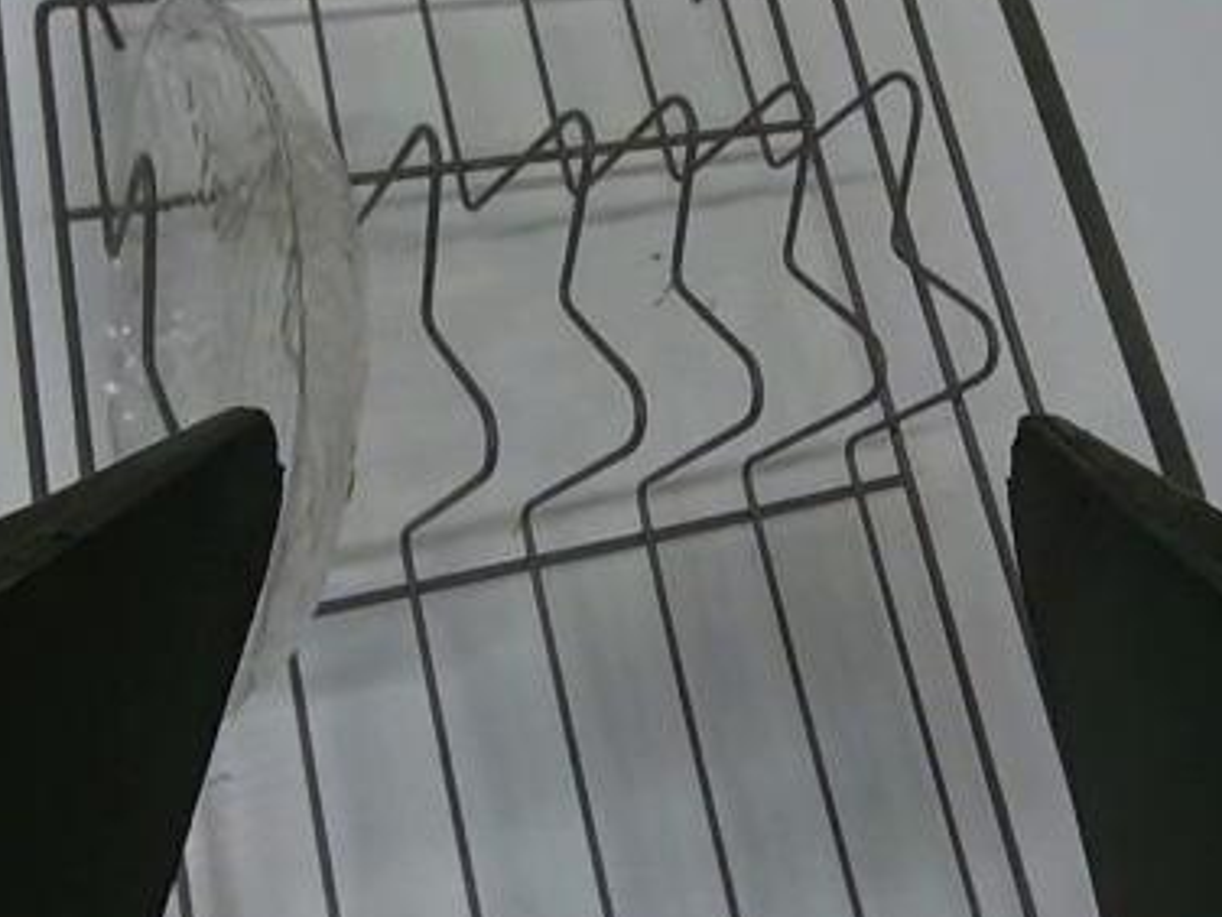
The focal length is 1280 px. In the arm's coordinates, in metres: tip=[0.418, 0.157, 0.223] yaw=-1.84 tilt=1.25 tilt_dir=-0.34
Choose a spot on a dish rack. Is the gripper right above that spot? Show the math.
Dish rack: at (648, 759)
Going straight down, the gripper lands at: (514, 626)
Error right in the picture ≈ 0.037 m
Error up in the picture ≈ -0.032 m
Picture right, in the arm's axes = (cos(yaw), sin(yaw)) = (cos(-1.84), sin(-1.84)) = (-0.266, -0.964)
Picture up, in the arm's axes = (-sin(yaw), cos(yaw)) = (0.964, -0.266)
Move = error right × picture right + error up × picture up = 0.037 × (-0.266, -0.964) + (-0.032) × (0.964, -0.266) = (-0.041, -0.027) m
Goal = tip + move = (0.418, 0.157) + (-0.041, -0.027) = (0.377, 0.130) m
Distance to move = √((-0.041)² + (-0.027)²) = 0.049 m
Lined up (within 0.02 m)? 0.049 ≥ 0.02, so no
